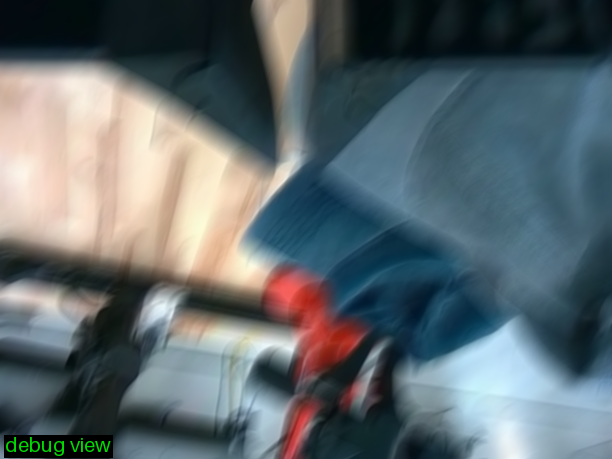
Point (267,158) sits 0.098 m from the camera.
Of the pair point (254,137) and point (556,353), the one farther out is point (556,353).
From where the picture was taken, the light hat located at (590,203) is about 0.172 m away.
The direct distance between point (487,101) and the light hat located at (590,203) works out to 0.064 m.
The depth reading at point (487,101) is 0.183 m.
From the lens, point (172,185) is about 0.565 m away.
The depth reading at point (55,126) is 0.500 m.
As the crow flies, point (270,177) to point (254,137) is 0.470 m.
